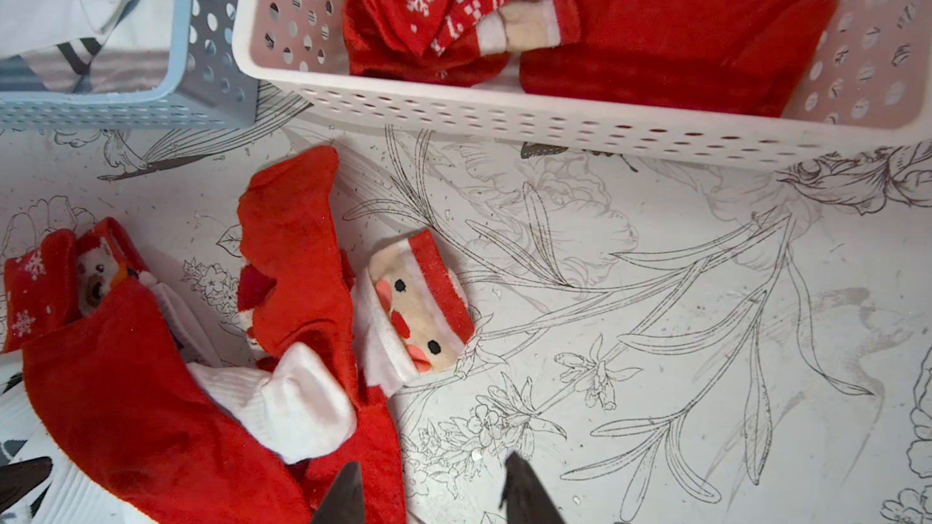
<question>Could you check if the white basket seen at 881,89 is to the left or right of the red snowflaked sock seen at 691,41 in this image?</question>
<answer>right</answer>
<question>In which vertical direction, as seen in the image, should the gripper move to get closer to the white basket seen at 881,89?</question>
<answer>up</answer>
